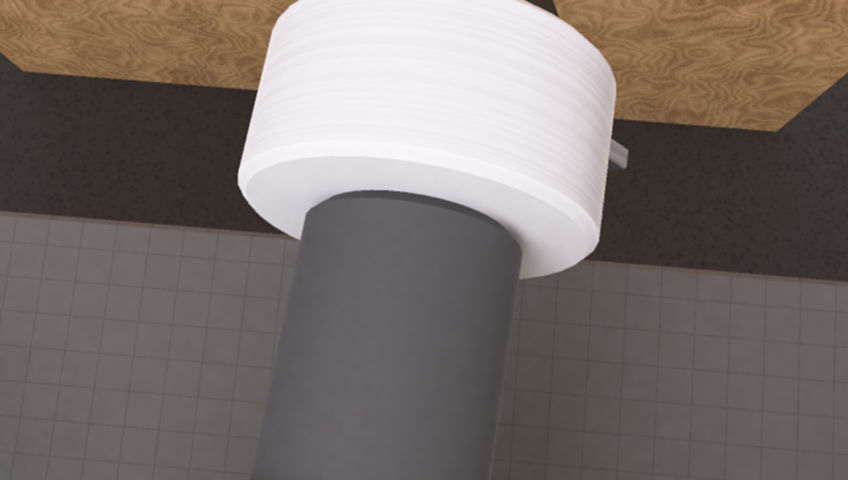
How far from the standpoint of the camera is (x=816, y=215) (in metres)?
1.167

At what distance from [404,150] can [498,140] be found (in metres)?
0.018

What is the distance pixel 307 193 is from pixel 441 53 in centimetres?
4.4

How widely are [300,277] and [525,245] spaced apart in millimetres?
51

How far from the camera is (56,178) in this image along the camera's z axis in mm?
1185

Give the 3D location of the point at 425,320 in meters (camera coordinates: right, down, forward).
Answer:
(0.000, 0.015, 0.193)

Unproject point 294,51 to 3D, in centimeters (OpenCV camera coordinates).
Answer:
(-2.6, -3.9, 20.6)

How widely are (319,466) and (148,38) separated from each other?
94.8cm

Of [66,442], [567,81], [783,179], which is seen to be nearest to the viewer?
[567,81]

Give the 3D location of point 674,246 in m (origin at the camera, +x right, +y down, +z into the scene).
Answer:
(0.290, 0.008, 1.163)

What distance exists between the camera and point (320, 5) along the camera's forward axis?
0.205 m

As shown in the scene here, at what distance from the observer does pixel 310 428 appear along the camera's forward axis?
0.618 feet

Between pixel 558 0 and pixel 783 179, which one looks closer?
pixel 558 0

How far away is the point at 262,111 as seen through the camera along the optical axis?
8.24 inches

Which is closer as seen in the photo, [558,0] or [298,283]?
[298,283]

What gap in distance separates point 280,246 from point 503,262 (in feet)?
0.524

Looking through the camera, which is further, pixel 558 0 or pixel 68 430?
pixel 558 0

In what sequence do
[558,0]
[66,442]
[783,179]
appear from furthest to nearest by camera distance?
[783,179]
[558,0]
[66,442]

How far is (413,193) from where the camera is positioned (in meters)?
0.203

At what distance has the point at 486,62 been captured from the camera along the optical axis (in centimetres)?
19.3

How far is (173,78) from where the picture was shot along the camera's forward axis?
3.888 ft

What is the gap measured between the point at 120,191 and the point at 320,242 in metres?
1.035

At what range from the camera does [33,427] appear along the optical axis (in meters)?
0.342
